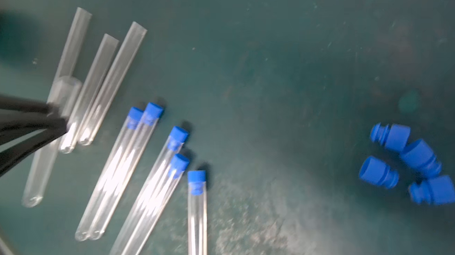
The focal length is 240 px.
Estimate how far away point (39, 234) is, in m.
0.317
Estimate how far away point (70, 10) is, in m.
0.338
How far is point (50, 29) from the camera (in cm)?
35.4
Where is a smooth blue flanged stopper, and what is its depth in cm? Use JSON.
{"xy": [197, 176], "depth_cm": 21.3}
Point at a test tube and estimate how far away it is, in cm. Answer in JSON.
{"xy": [103, 186], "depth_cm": 27.3}
